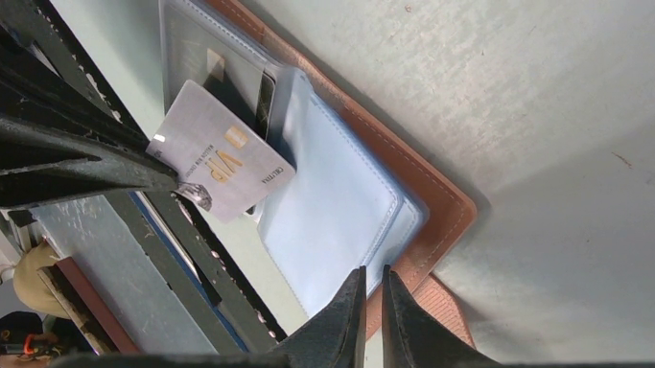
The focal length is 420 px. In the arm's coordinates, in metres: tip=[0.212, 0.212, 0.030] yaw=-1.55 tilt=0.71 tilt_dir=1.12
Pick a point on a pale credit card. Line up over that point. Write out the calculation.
Pale credit card: at (231, 168)
Spot straight below the gripper: (405, 249)
Error right in the picture ≈ -0.083 m
Error up in the picture ≈ 0.017 m
Picture right, in the arm's axes = (cos(yaw), sin(yaw)) = (cos(-1.55), sin(-1.55)) = (0.021, -1.000)
Picture up, in the arm's axes = (-sin(yaw), cos(yaw)) = (1.000, 0.021)
Move = error right × picture right + error up × picture up = -0.083 × (0.021, -1.000) + 0.017 × (1.000, 0.021) = (0.015, 0.083) m
New position = tip + move = (0.212, 0.212) + (0.015, 0.083) = (0.227, 0.295) m
Distance to move = √(0.015² + 0.083²) = 0.084 m
Lined up before the move (within 0.02 m)? 0.084 ≥ 0.02, so no
